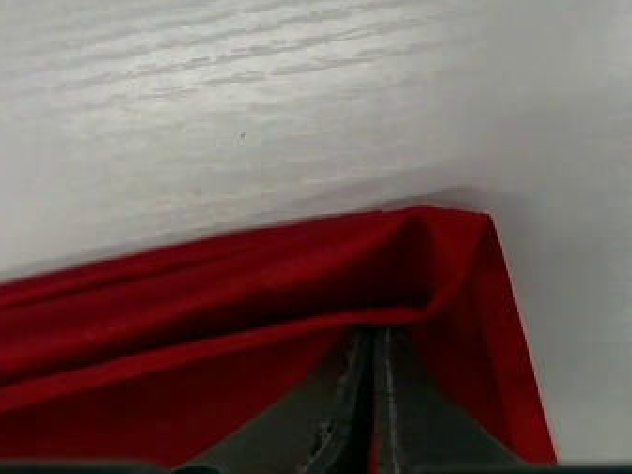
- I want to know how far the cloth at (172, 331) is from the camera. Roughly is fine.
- ~163 mm.
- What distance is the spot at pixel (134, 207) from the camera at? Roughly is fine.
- ~165 mm.
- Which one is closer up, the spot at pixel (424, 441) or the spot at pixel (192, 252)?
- The spot at pixel (424, 441).
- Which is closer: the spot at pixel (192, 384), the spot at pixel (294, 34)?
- The spot at pixel (294, 34).
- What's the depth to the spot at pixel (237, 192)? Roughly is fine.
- ~157 mm.
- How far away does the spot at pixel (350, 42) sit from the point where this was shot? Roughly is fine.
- ~142 mm.
